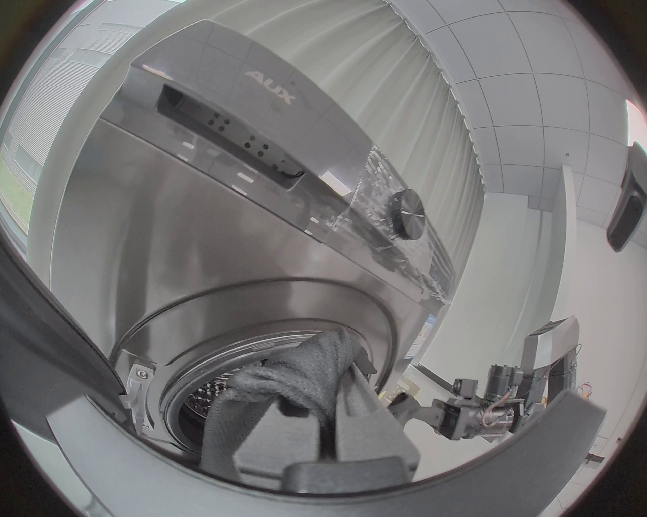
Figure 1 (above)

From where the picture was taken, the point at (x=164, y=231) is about 9 cm away.
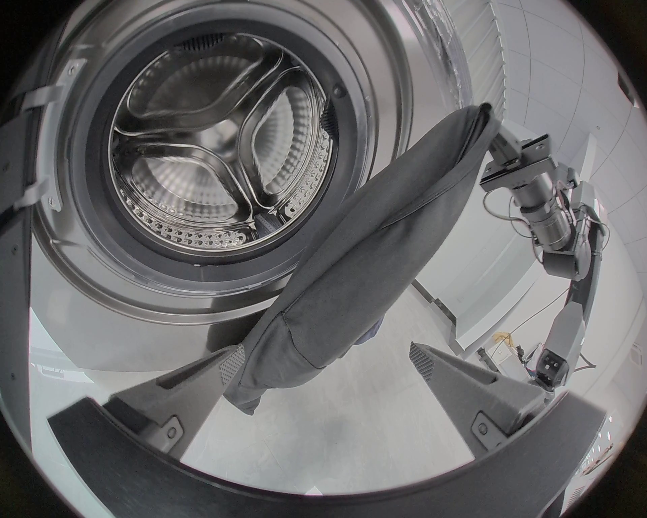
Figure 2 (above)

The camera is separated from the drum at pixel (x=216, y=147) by 31 cm.
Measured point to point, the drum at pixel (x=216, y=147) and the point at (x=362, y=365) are 88 cm apart.
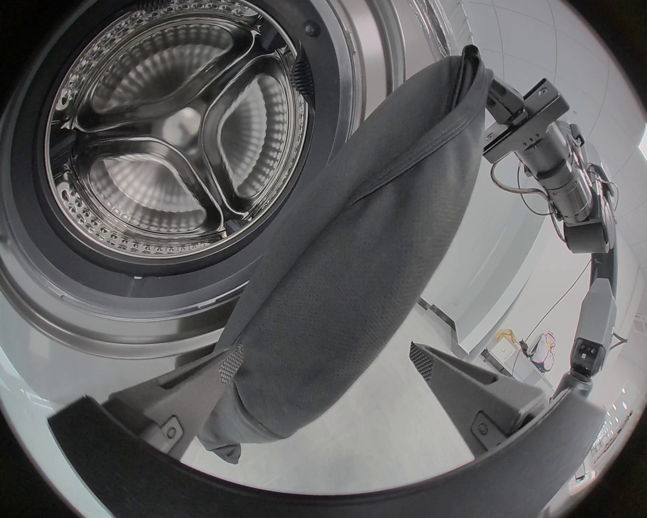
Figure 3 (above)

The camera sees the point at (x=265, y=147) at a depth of 38 cm.
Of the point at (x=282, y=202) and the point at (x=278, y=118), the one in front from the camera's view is the point at (x=282, y=202).
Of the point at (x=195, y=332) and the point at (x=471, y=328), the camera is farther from the point at (x=471, y=328).
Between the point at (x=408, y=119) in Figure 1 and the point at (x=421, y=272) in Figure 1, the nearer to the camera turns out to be the point at (x=421, y=272) in Figure 1.
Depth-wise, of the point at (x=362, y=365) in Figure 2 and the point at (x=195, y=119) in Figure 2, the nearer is the point at (x=195, y=119) in Figure 2.
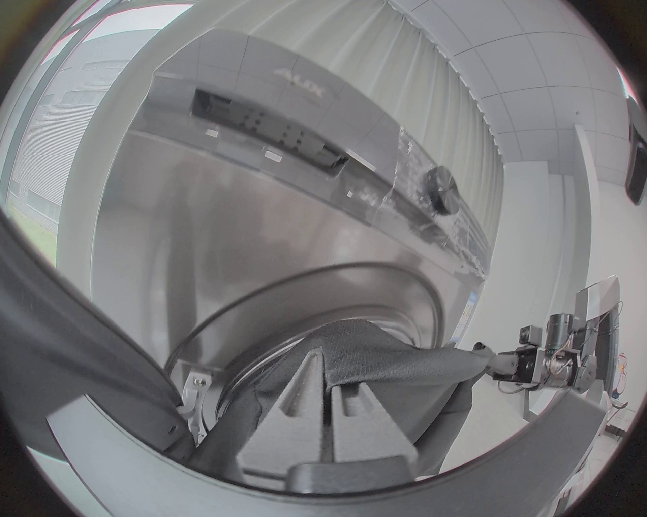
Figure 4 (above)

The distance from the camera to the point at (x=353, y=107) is 12 cm.
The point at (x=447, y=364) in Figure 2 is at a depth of 6 cm.
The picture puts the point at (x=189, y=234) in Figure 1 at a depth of 10 cm.
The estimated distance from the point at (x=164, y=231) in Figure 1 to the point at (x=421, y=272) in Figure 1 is 29 cm.
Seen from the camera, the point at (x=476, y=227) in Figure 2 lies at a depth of 171 cm.
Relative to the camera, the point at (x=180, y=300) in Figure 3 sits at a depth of 14 cm.
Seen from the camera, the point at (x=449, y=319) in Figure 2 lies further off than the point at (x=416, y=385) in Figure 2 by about 130 cm.
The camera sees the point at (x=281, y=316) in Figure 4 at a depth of 15 cm.
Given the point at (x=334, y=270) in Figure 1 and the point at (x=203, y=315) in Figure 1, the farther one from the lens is the point at (x=334, y=270) in Figure 1.
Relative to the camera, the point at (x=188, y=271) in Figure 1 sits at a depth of 11 cm.
